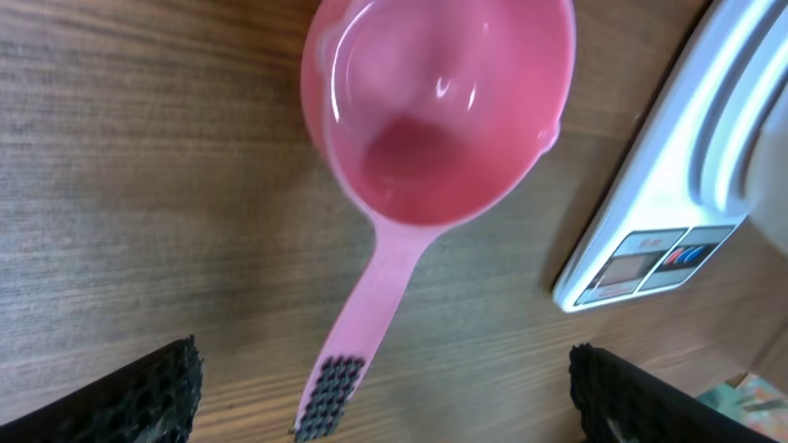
The scale @ (674,209) sits toward which compass direction, west or east, if this photo was taken with the camera level and looking north?
=> east
I want a half-size crop that excludes the scale @ (674,209). Which half do I discard, right or left?
=> right
